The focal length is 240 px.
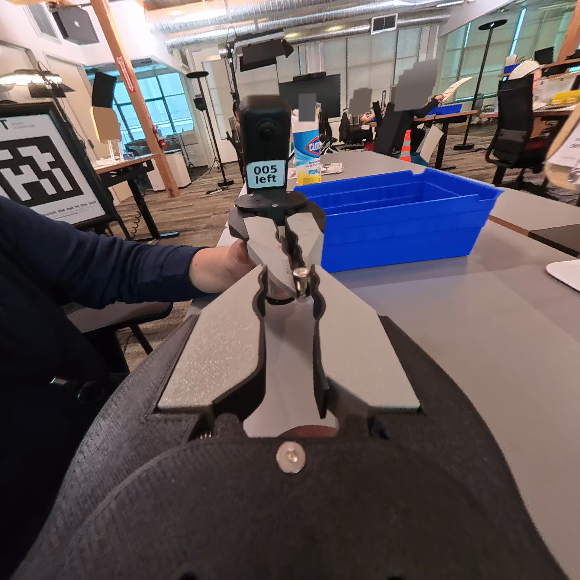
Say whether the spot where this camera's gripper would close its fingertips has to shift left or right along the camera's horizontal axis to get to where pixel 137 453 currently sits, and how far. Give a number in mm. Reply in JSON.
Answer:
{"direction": "left", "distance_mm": 33}

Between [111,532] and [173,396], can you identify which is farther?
[173,396]

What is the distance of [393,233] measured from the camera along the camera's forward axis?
36.4cm

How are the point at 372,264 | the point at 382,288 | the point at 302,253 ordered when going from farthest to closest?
the point at 372,264 > the point at 382,288 > the point at 302,253

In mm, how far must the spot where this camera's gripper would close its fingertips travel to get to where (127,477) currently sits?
120

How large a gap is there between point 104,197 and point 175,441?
0.943 metres

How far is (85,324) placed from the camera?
1.579 ft

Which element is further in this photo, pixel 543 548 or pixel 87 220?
pixel 87 220

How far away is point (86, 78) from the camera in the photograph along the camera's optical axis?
174.74 inches

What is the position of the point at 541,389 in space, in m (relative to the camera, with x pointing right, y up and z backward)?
(0.216, -0.086, -0.209)

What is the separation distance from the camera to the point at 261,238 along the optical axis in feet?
0.625

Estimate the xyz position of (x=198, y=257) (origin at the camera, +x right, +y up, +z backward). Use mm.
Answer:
(-142, 51, -376)

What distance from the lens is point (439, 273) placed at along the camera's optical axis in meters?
0.369

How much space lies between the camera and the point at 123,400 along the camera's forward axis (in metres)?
0.064

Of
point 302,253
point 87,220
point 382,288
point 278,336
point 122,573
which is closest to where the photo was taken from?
point 122,573

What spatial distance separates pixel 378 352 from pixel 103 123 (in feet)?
8.634

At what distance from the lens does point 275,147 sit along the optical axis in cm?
23.1

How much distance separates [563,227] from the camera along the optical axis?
434 millimetres

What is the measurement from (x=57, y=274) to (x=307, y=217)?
14.68 inches

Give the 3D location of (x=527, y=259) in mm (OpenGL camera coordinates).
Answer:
(359, 47, -368)

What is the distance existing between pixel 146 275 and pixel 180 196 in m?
5.341

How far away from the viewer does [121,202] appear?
491.9 centimetres

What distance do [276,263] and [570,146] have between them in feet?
1.286

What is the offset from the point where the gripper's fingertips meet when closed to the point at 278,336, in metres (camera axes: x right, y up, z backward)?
(-0.015, -0.072, -0.151)

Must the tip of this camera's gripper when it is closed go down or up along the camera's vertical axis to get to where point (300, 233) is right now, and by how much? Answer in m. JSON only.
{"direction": "up", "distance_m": 0.032}
